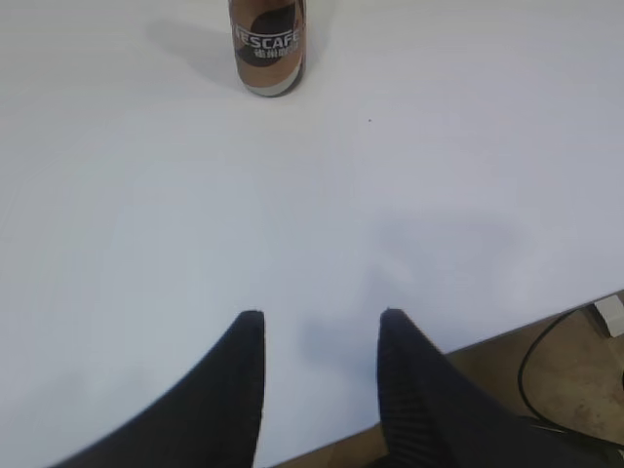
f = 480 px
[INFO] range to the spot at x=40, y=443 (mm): 285
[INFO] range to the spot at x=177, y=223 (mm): 351
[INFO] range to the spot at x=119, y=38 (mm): 432
